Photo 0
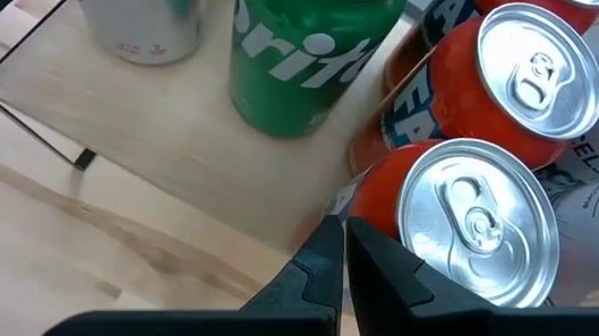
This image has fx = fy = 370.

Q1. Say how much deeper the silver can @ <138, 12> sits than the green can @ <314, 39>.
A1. 4.5 cm

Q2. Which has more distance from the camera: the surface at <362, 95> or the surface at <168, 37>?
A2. The surface at <362, 95>

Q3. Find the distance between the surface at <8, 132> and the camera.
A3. 33.4 cm

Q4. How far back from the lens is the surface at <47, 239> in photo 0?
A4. 31.7 cm

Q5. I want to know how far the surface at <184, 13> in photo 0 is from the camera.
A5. 19.3 cm

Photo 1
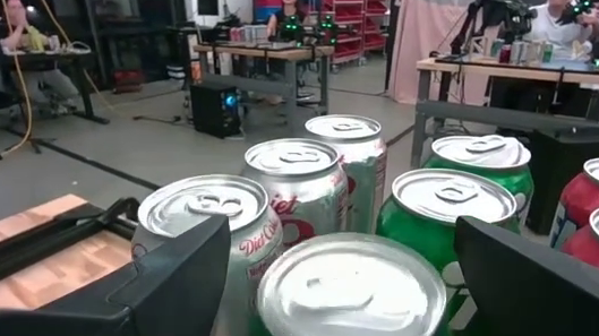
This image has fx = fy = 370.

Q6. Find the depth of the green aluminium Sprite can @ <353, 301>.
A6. 10.5 cm

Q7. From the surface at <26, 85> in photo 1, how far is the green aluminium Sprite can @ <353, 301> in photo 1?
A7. 460.8 cm

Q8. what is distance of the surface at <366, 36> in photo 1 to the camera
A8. 614.1 cm

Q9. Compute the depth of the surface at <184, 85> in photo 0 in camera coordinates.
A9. 22.6 cm

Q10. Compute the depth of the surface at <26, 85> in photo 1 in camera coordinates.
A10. 374.1 cm

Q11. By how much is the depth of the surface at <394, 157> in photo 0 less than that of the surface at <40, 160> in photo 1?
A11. 301.8 cm

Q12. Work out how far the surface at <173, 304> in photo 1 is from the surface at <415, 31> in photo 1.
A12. 513.3 cm

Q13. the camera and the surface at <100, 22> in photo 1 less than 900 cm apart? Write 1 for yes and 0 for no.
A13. 1

